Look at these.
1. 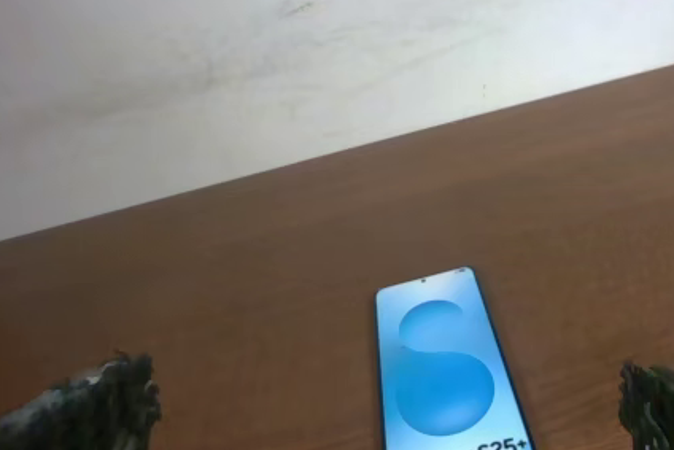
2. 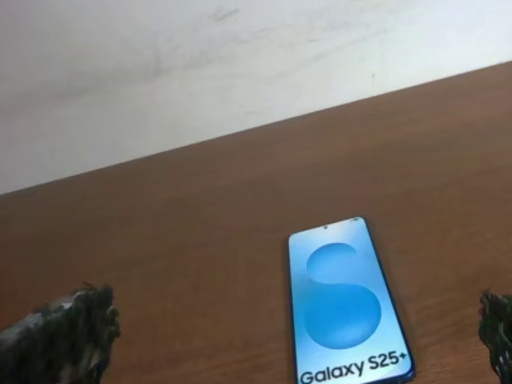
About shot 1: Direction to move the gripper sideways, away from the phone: left.
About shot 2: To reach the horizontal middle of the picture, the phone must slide left.
